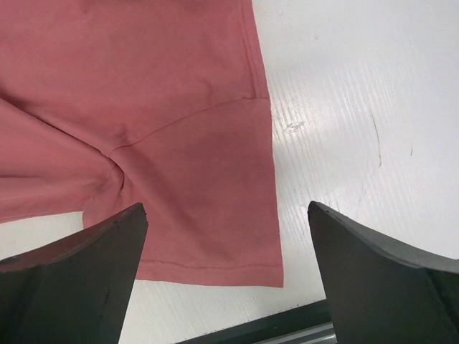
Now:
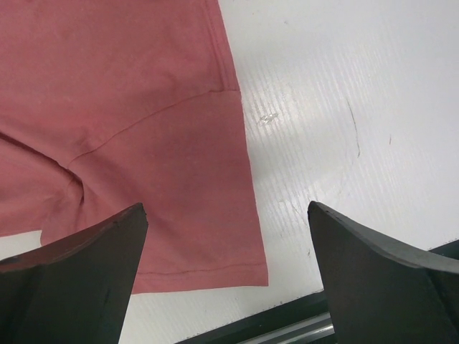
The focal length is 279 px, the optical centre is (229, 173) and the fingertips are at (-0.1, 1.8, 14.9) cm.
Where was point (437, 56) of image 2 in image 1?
out of view
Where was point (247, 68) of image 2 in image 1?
[277, 78]
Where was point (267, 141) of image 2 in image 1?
[293, 147]
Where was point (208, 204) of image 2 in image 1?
[231, 204]
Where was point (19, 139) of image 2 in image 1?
[65, 130]
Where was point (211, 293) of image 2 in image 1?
[230, 290]
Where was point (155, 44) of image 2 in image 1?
[194, 53]
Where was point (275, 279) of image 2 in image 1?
[291, 282]
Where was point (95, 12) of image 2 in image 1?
[142, 23]
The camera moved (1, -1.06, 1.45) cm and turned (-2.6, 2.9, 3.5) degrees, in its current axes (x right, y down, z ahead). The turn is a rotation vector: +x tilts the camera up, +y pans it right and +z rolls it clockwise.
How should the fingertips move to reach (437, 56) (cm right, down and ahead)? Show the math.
Same point in image 1: out of view, so can't triangulate
Estimated depth ≈ 22.4 cm
Right of the camera ≈ 17.0 cm
Down from the camera ≈ -9.5 cm
From the fingertips = (right, down, depth) - fingertips = (17.0, -9.5, 22.4) - (-0.1, 1.8, 14.9) = (17.1, -11.3, 7.5) cm
Between the fingers? no
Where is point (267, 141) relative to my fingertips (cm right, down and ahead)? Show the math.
Same point in image 1: (293, 147)
Lens distortion: small, but the parallax is too slight for a reliable depth
Estimated depth ≈ 23.2 cm
Right of the camera = (x - centre x) * depth / focal length = (267 - 229) * 23.2 / 279 = 3.2 cm
Down from the camera = (y - centre y) * depth / focal length = (141 - 173) * 23.2 / 279 = -2.7 cm
From the fingertips = (right, down, depth) - fingertips = (3.2, -2.7, 23.2) - (-0.1, 1.8, 14.9) = (3.3, -4.5, 8.3) cm
Between the fingers? no
